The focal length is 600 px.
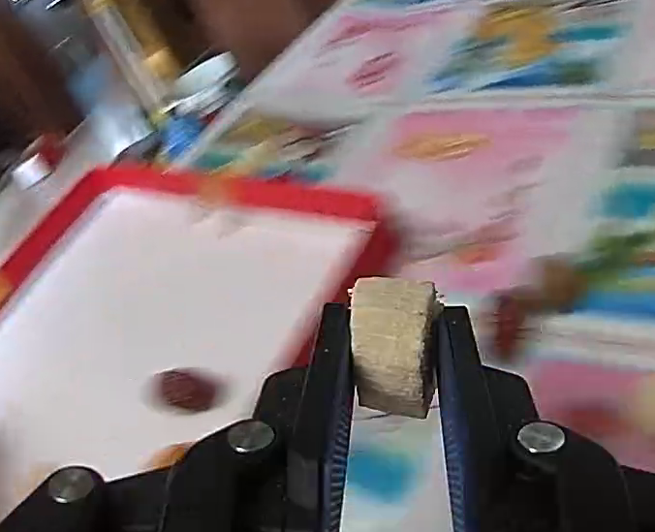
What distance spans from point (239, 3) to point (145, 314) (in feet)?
4.942

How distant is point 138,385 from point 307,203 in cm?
12.7

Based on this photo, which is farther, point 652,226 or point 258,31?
point 258,31

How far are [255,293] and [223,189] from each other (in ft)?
0.233

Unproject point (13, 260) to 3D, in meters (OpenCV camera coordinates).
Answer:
(-0.222, 0.004, 0.382)

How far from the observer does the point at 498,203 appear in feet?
0.895

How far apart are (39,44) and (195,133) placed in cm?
234.9

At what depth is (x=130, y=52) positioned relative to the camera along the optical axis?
6.945 ft

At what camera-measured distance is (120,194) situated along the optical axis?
1.400 feet

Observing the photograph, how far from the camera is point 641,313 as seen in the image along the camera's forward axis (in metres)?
0.197

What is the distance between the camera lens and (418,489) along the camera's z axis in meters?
0.194

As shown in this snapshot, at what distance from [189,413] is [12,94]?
3.983 meters

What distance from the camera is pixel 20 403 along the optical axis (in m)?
0.309

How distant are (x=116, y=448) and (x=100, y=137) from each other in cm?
326.8

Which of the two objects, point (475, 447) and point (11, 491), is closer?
point (475, 447)

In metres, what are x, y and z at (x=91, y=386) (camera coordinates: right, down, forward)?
(-0.125, 0.067, 0.296)

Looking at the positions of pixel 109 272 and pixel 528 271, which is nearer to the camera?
pixel 528 271

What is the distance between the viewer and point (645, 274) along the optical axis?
0.206 m

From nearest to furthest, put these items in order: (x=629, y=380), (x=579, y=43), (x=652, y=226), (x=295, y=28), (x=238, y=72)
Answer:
(x=629, y=380), (x=652, y=226), (x=579, y=43), (x=295, y=28), (x=238, y=72)

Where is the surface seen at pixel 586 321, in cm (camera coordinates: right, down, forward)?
(9.5, 2.3, 20.7)

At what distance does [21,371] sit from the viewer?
33.0 cm

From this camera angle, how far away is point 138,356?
0.982 ft

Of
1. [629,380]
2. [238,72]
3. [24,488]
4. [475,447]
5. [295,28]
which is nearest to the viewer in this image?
[475,447]
